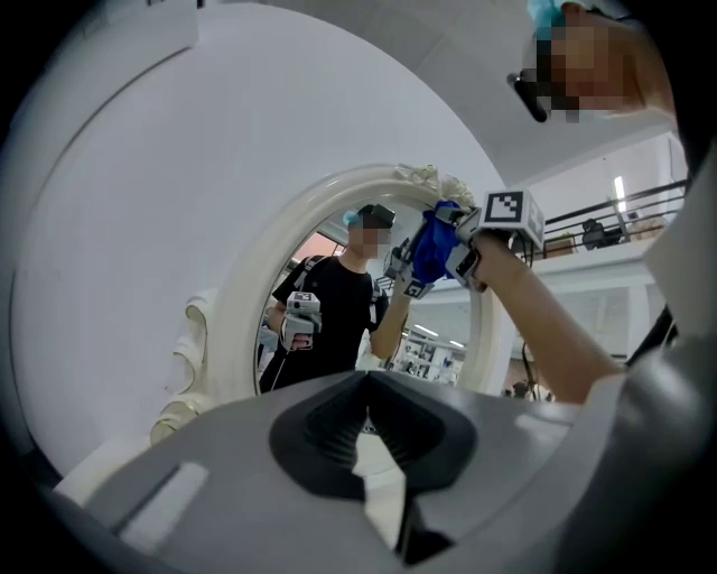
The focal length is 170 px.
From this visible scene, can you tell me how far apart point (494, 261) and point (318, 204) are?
0.27 meters

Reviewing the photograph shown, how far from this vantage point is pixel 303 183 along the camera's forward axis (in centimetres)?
23.2

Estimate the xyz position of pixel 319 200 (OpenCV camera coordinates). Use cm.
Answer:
(-6.5, -13.0, 23.4)

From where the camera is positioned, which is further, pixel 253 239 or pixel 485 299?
pixel 485 299

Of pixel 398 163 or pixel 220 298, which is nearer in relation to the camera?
pixel 220 298

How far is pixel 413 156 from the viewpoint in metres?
0.35

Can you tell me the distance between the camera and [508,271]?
7.52 inches

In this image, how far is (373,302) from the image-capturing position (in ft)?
2.56

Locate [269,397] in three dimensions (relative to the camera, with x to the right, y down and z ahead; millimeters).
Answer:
(-45, 53, 66)

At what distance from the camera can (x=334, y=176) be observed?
0.25m

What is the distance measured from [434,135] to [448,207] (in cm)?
39.1

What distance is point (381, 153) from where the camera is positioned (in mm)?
300

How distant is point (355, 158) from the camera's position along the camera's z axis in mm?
272

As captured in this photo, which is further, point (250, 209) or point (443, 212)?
point (443, 212)

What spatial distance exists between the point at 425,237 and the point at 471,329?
0.27 metres

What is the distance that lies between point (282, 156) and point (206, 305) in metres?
0.25

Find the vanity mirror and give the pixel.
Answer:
[335,326]

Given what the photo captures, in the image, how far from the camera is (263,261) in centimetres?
20.2
